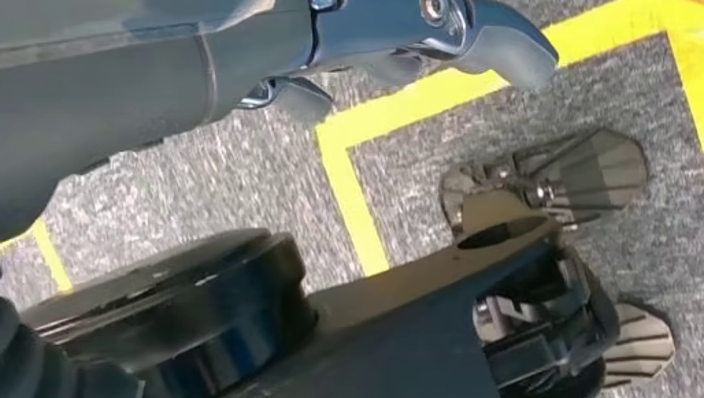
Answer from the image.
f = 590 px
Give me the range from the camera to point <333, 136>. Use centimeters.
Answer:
Approx. 61.6 centimeters
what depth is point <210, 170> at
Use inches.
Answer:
Approx. 28.1 inches
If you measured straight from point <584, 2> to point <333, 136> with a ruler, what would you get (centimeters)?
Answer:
Approx. 27.3 centimeters
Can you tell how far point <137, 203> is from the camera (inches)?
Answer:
Approx. 31.2 inches
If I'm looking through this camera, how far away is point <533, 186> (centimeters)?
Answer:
Approx. 50.8 centimeters
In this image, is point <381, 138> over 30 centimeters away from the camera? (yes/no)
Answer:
Yes
